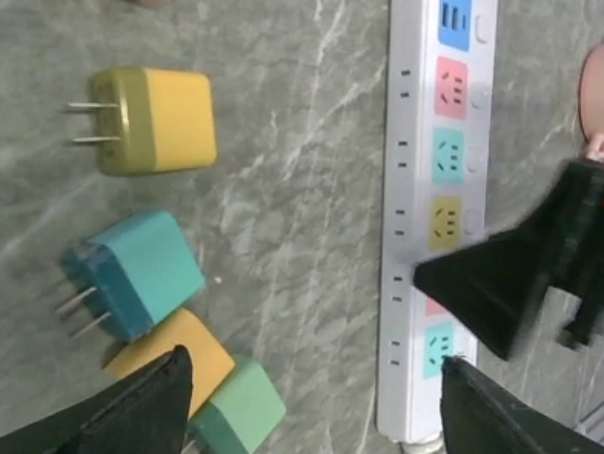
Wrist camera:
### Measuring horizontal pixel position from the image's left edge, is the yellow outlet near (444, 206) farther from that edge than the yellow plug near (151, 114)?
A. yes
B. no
A

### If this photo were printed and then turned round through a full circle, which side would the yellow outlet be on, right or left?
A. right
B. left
A

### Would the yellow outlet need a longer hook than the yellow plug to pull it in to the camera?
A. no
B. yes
B

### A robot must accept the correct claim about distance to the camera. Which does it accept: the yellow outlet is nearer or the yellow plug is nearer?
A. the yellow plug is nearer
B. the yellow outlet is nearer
A

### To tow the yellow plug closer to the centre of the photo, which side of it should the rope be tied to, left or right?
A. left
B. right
B

